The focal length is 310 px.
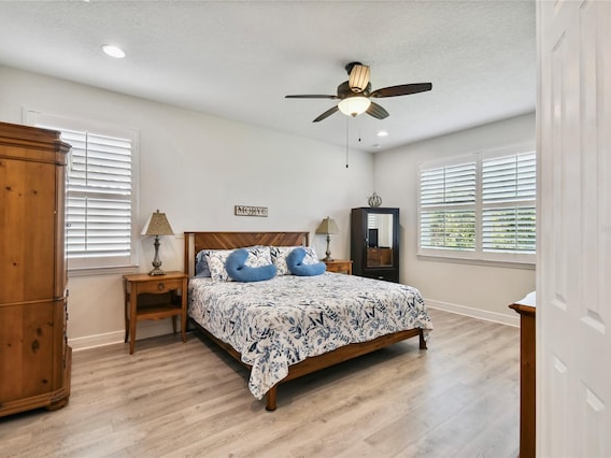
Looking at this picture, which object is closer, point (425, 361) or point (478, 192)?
point (425, 361)

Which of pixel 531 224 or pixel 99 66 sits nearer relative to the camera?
pixel 99 66

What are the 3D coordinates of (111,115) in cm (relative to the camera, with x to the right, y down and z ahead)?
(-215, -126, 334)

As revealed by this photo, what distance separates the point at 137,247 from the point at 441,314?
429cm

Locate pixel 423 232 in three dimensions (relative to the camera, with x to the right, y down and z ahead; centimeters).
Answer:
(198, 6, 524)

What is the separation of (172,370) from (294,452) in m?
1.49

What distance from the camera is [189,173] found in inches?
152

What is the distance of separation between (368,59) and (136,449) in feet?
10.7

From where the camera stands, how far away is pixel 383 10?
212 cm

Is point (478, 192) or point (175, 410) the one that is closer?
point (175, 410)

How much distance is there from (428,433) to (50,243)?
276 centimetres

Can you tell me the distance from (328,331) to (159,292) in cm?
193

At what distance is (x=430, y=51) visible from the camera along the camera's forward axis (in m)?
2.60

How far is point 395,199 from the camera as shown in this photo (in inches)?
224

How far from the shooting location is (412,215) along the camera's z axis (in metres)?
5.40

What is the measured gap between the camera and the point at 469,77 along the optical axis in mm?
3072

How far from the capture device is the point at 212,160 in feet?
13.3

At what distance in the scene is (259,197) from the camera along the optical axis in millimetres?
4484

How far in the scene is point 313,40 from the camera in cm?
242

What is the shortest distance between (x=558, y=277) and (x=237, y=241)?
11.8ft

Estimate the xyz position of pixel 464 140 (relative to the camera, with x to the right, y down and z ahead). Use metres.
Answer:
(2.38, -1.34, 4.71)

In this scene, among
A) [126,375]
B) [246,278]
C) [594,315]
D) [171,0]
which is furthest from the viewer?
[246,278]

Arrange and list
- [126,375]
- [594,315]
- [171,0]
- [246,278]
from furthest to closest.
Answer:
[246,278], [126,375], [171,0], [594,315]
